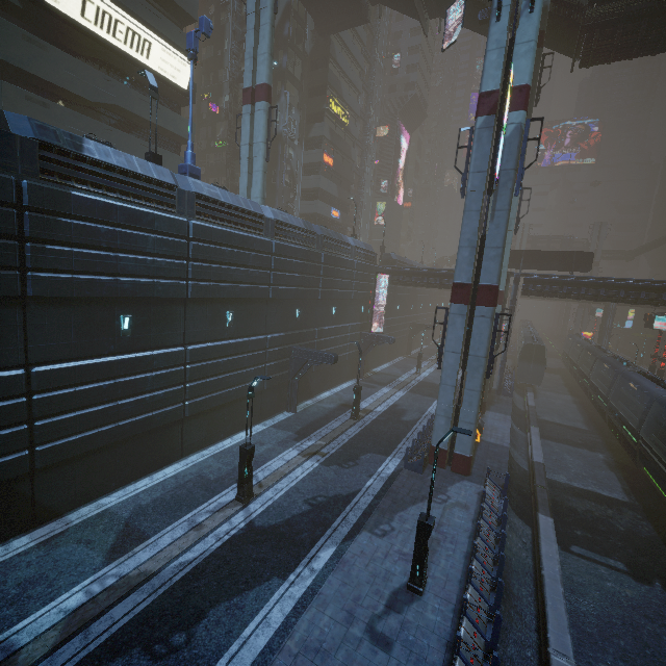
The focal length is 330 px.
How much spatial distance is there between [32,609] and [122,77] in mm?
30124

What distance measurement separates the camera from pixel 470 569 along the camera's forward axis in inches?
406

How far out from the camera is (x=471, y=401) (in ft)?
57.0

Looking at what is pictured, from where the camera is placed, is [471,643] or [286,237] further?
[286,237]

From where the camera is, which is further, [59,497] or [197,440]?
[197,440]

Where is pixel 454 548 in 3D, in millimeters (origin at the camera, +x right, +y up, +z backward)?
(4633, -8252, -12727)

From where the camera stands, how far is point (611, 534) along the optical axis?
16.0m

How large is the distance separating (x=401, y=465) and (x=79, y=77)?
30.1 metres

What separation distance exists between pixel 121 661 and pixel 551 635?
12.0 m

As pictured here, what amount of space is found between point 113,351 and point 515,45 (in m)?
22.1

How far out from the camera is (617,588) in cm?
1290

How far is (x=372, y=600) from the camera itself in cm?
1032

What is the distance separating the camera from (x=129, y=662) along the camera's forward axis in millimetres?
8172

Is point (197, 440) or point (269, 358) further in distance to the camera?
point (269, 358)

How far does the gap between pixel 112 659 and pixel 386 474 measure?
12411 millimetres

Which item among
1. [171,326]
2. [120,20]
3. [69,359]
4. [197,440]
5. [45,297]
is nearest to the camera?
[45,297]

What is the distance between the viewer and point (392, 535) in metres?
13.1

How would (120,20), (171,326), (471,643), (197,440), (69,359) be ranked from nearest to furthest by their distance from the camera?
(471,643)
(69,359)
(171,326)
(197,440)
(120,20)

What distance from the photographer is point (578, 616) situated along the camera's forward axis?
11.6 meters

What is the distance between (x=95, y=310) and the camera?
1266 centimetres

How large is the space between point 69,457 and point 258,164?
19741 mm

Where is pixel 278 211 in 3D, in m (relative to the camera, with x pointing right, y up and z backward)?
(-3.62, 8.04, -22.08)

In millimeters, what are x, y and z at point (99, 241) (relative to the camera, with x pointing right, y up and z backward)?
(-8594, 3350, -12250)
